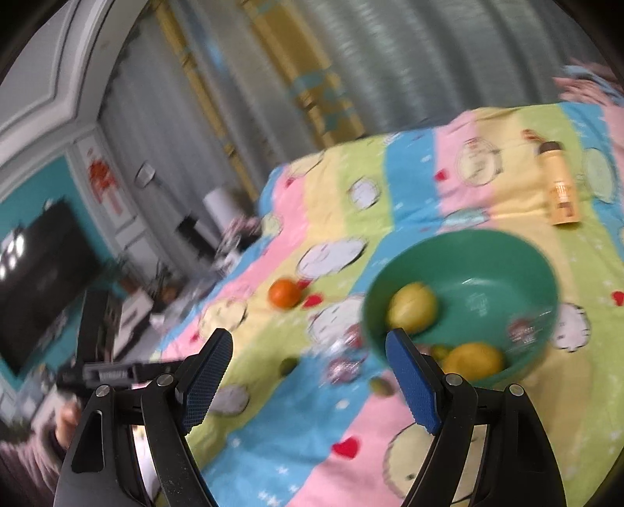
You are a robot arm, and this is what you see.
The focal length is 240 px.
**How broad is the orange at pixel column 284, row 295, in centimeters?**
Approximately 5.9 cm.

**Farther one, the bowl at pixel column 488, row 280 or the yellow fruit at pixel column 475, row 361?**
The bowl lies farther out.

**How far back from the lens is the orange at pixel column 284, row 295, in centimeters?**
I'd estimate 42.7 cm.

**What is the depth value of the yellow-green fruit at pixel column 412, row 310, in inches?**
Looks like 9.7 in.

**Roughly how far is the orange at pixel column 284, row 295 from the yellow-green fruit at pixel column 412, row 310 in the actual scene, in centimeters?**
Estimated: 24.1 cm.

